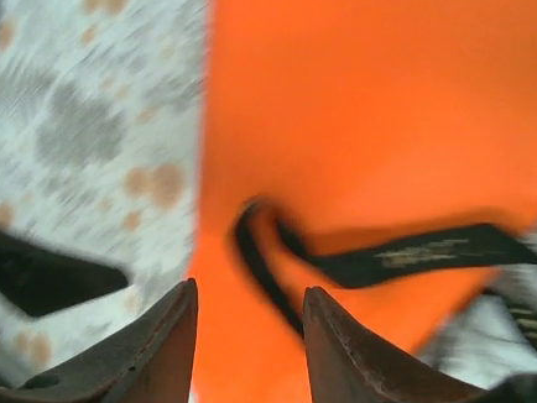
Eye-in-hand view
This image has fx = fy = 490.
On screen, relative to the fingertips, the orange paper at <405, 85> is higher.
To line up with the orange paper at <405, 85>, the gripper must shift right.
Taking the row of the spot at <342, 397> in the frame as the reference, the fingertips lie above it.
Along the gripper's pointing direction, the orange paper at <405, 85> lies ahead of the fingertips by 18 centimeters.
